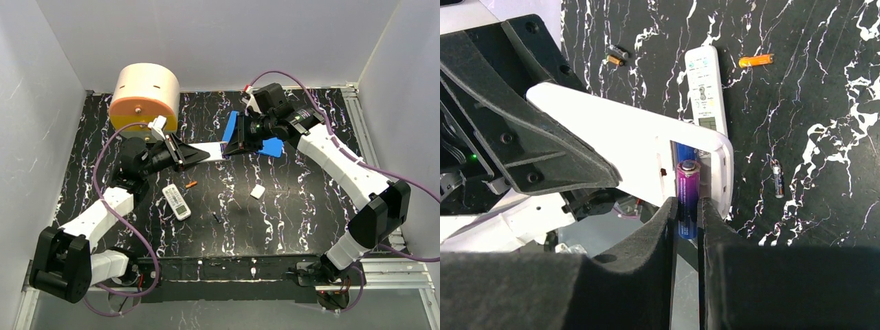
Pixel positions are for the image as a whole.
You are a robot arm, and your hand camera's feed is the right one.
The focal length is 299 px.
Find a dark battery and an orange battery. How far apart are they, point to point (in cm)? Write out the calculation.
Dark battery: at (777, 180), depth ≈ 38.1 cm
Orange battery: at (755, 61), depth ≈ 35.5 cm
Offset in the image plane ≈ 14.7 cm
Depth offset = 38.1 − 35.5 = 2.6 cm
Straight-line distance = √(offset in the image plane² + depth offset²) = √(14.7² + 2.6²) = 14.9 cm
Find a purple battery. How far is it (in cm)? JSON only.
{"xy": [689, 180], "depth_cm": 13.3}
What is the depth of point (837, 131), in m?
0.326
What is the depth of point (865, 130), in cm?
30.7
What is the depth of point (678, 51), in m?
0.436
